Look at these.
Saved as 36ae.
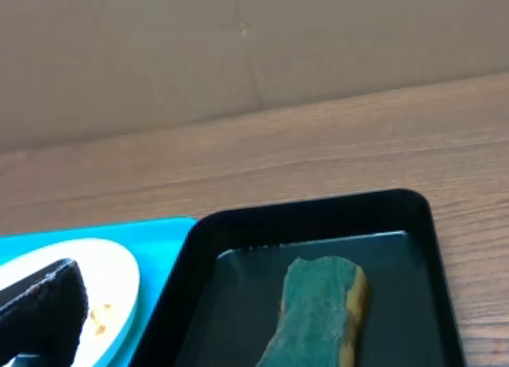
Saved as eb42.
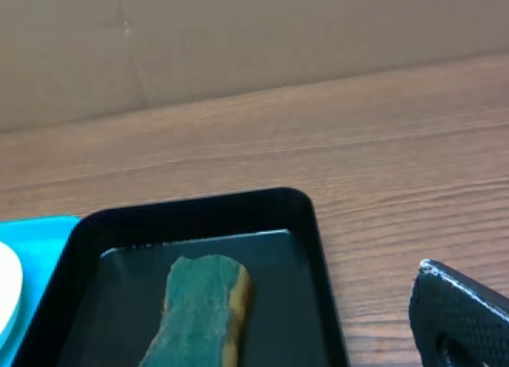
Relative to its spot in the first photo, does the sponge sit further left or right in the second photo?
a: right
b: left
b: left
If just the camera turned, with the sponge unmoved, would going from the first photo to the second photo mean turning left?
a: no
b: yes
a: no
